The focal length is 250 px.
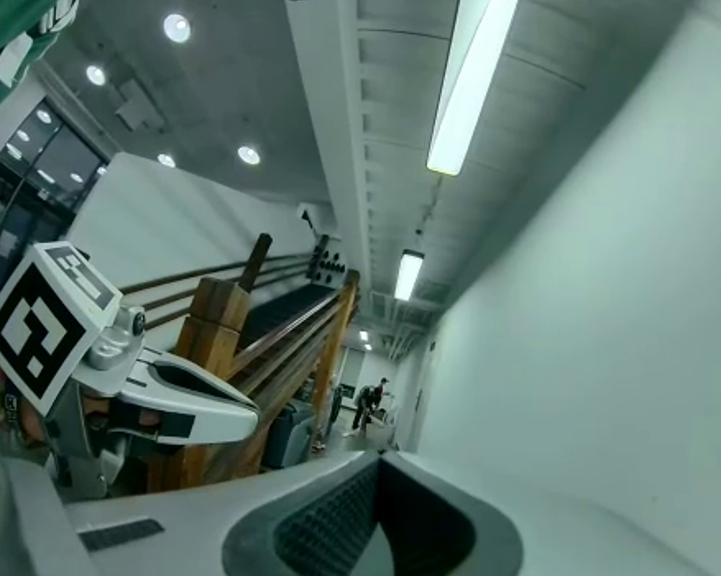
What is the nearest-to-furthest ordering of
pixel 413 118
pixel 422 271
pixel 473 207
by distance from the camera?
pixel 413 118, pixel 473 207, pixel 422 271

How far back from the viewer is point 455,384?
1.795 m

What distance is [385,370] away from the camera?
374.9 centimetres

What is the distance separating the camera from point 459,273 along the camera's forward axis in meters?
2.619

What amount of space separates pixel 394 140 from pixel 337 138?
367 millimetres

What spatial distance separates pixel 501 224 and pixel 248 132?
92.12 inches

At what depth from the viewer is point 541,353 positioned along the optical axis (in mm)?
824

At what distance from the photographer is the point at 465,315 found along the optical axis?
2091 millimetres

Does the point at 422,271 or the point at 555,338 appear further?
the point at 422,271

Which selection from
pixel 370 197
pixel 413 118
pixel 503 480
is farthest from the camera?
pixel 370 197

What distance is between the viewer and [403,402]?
344.9 centimetres

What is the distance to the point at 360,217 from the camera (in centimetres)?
208.7

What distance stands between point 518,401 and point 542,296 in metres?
0.477

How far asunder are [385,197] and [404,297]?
126.9 cm

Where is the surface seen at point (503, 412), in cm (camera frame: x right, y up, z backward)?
(67.4, -57.0, -95.6)

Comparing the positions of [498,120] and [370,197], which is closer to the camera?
[498,120]

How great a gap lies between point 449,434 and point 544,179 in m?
1.790

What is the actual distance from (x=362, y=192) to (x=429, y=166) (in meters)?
0.798

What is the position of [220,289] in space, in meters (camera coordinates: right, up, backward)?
(-0.509, 0.007, -0.858)

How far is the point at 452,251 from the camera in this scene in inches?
92.28

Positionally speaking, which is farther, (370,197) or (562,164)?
(370,197)

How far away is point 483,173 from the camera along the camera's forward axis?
4.838 ft

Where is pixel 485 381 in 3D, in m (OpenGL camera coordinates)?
(0.736, -0.534, -1.276)
